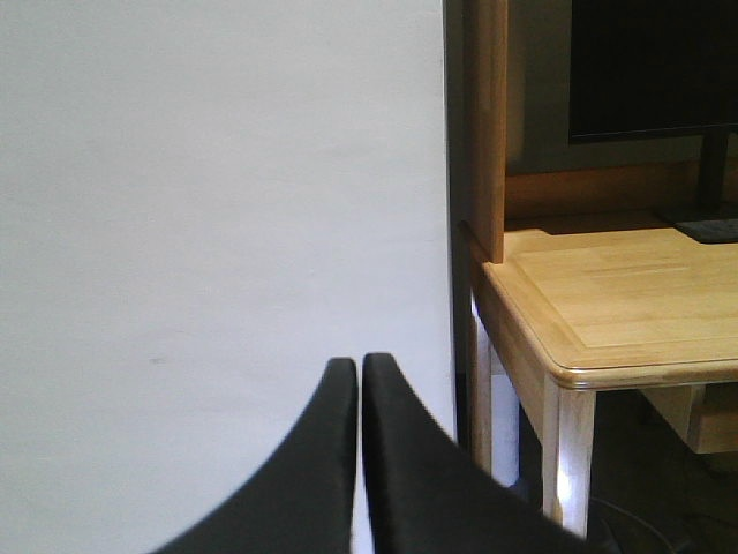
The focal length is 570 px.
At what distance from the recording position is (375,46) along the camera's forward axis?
75.5cm

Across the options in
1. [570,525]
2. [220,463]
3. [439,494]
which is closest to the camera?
[439,494]

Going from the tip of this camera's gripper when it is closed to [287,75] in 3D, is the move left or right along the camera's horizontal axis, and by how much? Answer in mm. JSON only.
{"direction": "left", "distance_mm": 94}

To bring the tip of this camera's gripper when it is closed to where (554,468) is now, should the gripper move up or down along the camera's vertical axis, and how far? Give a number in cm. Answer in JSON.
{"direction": "down", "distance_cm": 19.5}

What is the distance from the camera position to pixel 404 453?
0.082 metres

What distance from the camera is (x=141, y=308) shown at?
0.873 meters

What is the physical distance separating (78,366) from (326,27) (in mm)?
640

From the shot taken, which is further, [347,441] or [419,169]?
[419,169]

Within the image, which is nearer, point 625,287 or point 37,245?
point 625,287

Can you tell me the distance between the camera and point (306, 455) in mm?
83

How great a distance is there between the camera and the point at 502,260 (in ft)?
2.487

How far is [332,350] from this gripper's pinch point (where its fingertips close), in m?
0.786

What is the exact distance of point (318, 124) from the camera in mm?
785

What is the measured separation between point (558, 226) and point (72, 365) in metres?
0.785

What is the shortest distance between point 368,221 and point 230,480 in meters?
0.408

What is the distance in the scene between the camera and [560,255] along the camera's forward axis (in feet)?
2.538

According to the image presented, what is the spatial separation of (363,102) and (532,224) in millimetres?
408

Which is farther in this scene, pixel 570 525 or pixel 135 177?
pixel 135 177

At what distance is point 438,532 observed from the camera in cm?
6.1

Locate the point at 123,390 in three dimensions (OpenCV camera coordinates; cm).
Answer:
(-37.4, 22.1, 92.0)

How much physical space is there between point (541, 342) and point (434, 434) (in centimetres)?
53.0

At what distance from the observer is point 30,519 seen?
1012 millimetres

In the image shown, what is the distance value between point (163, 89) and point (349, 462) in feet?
2.546

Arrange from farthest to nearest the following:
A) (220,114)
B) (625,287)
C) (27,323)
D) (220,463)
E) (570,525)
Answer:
1. (220,463)
2. (27,323)
3. (220,114)
4. (625,287)
5. (570,525)

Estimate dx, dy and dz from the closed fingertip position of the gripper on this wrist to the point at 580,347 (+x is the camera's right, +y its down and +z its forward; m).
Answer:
(0.219, 0.064, 0.446)

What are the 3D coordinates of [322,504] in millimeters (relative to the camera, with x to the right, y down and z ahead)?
(-4, 30, 68)

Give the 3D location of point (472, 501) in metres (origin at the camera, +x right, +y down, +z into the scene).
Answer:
(0.014, 0.030, 0.069)
